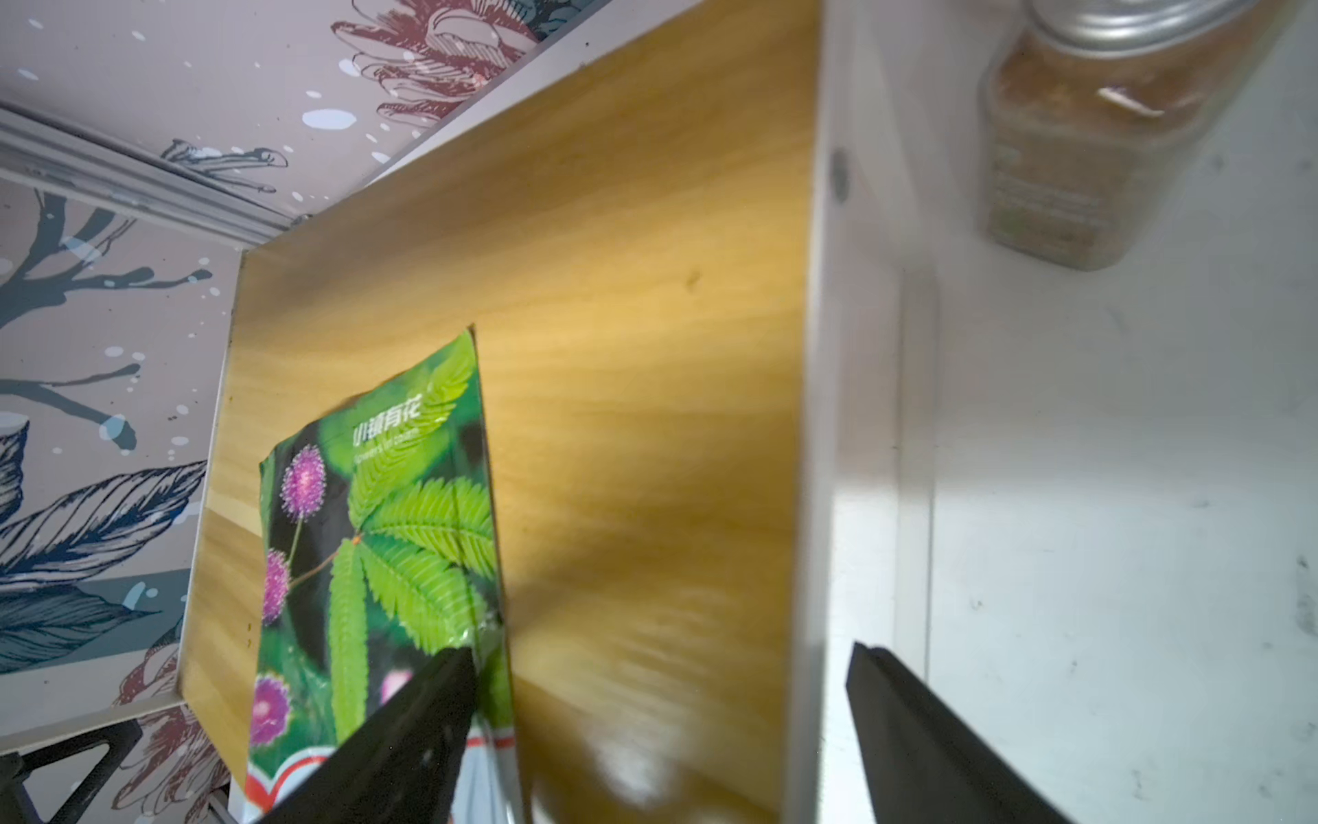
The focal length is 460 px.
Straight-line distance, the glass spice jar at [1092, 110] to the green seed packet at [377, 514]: 19.8 cm.
